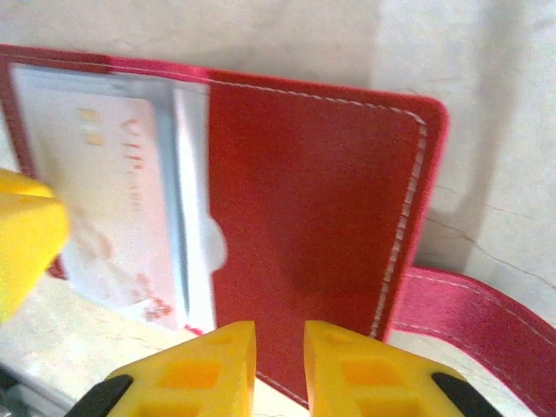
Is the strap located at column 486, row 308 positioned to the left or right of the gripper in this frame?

right

